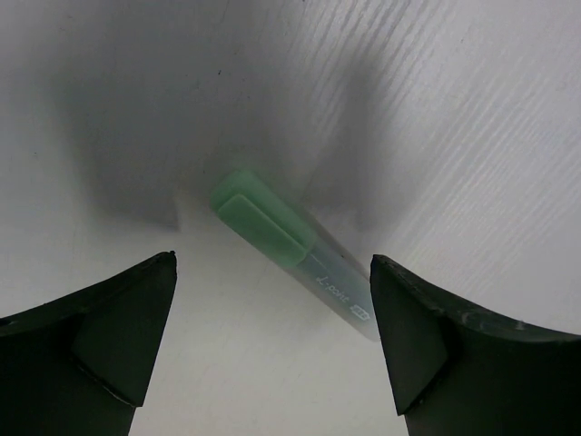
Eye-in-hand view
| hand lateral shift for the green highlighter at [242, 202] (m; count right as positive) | -0.010 |
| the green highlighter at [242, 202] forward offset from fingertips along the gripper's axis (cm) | 1.1 |
